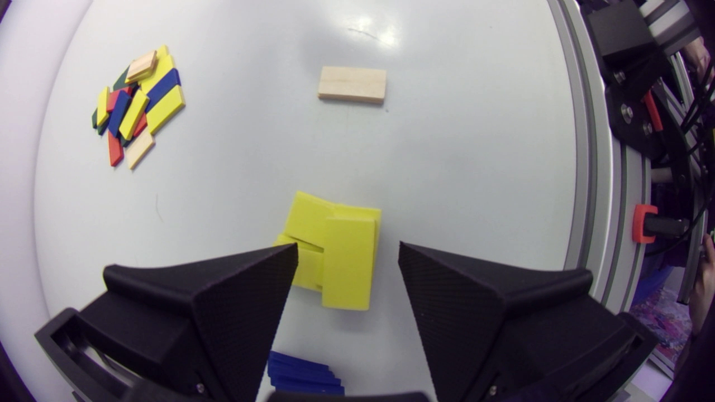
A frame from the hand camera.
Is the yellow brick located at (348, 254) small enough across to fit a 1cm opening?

No

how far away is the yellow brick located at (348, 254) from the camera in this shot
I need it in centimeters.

Roughly 11cm.

